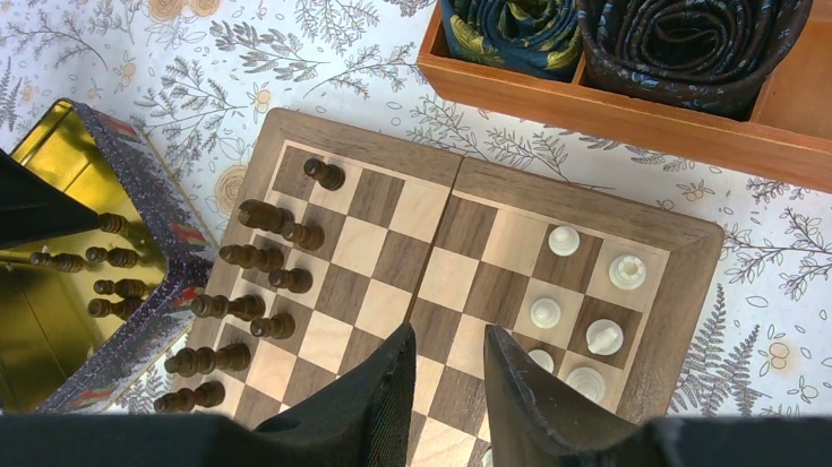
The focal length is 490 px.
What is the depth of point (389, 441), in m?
0.088
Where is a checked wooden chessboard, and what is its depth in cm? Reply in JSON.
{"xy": [436, 259], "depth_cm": 27.9}
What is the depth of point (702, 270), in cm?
24.1
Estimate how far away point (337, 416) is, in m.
0.077
